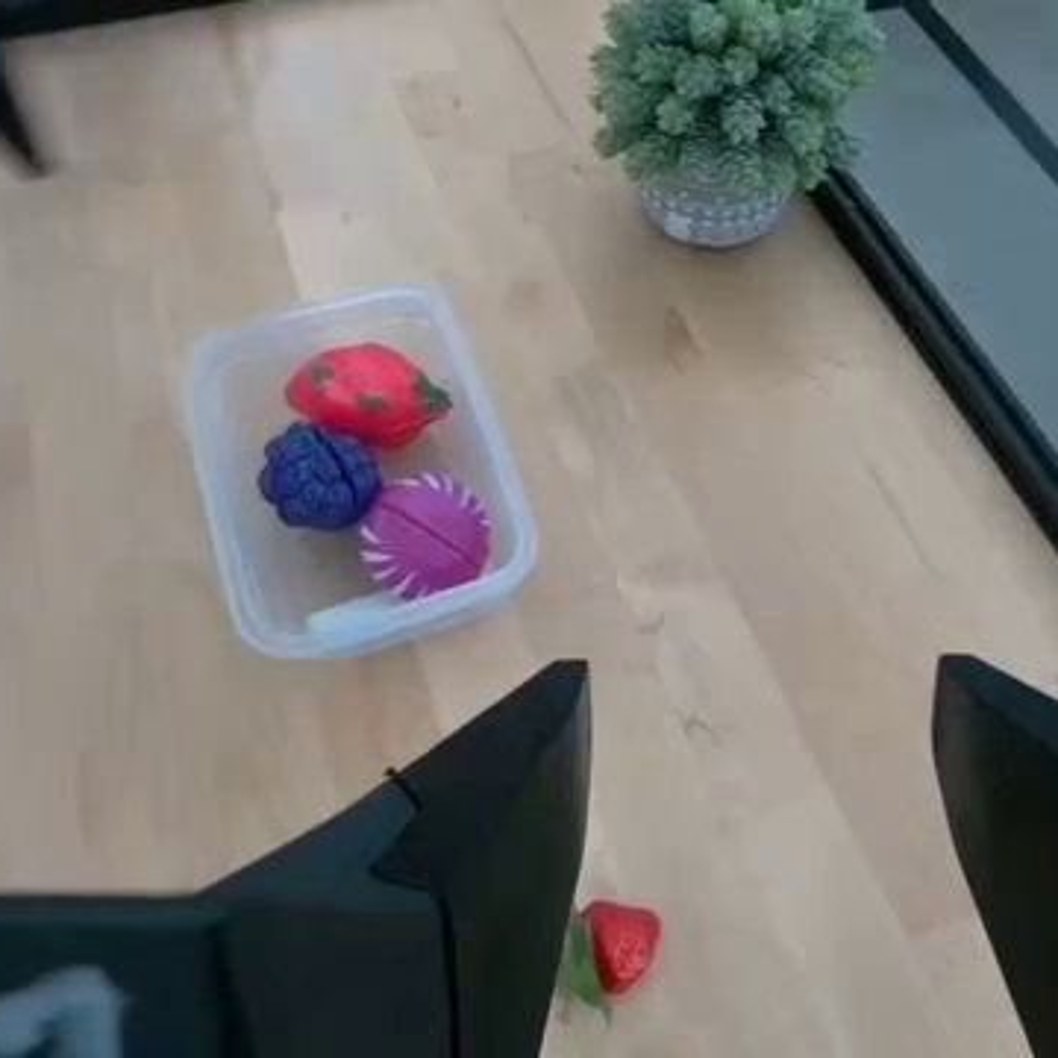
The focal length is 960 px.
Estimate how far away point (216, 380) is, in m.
0.43
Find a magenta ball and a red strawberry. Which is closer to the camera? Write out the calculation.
Magenta ball: at (424, 527), depth ≈ 39.5 cm
Red strawberry: at (621, 924), depth ≈ 34.5 cm
Depths: 34.5 < 39.5
Closer to the camera: red strawberry
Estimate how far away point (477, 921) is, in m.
0.06
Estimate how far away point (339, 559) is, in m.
0.43
